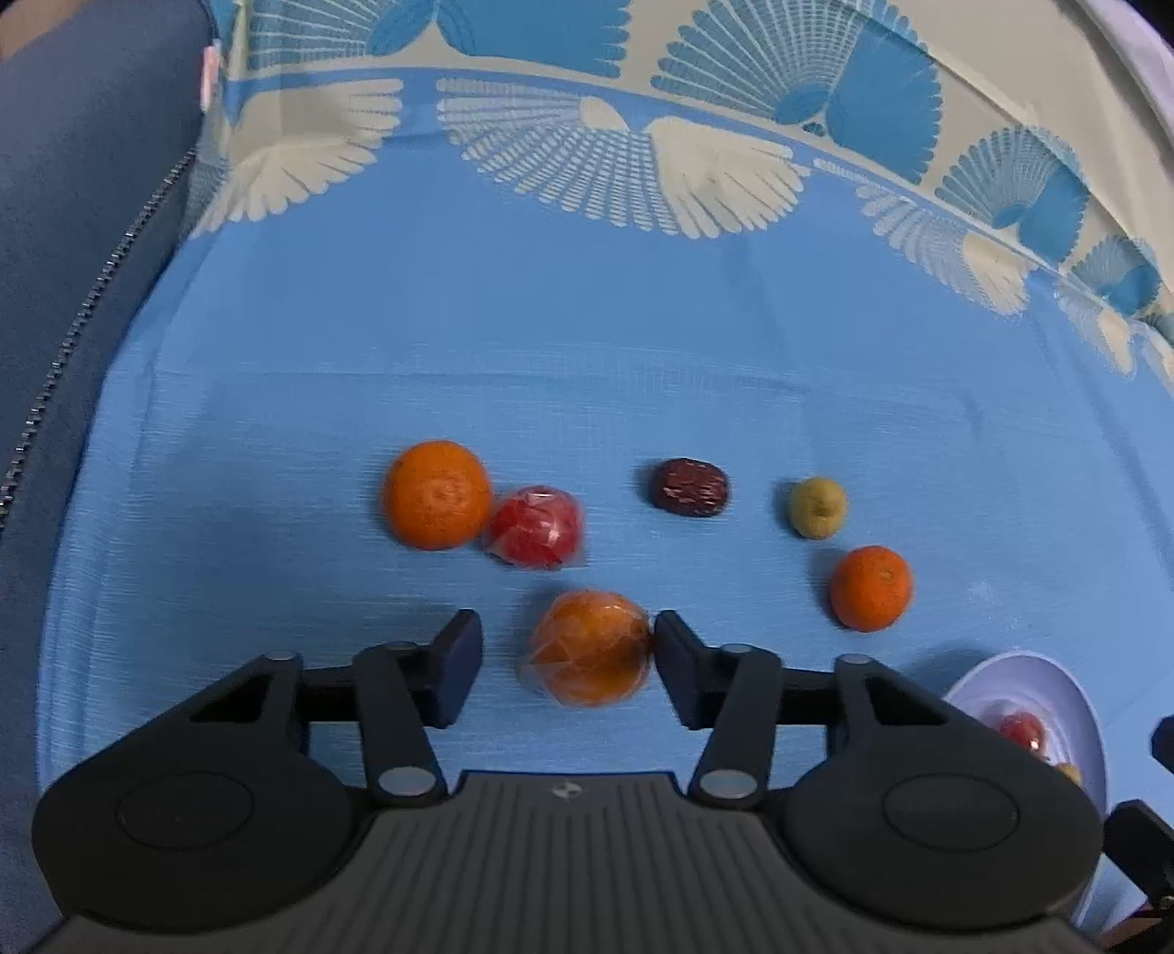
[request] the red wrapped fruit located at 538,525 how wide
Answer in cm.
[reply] approx. 3.1 cm
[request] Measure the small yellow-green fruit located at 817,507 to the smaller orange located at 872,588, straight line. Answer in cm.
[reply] approx. 4.2 cm
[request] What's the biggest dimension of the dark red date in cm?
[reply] approx. 3.3 cm
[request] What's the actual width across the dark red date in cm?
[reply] approx. 2.3 cm
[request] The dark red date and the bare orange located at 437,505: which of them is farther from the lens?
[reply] the dark red date
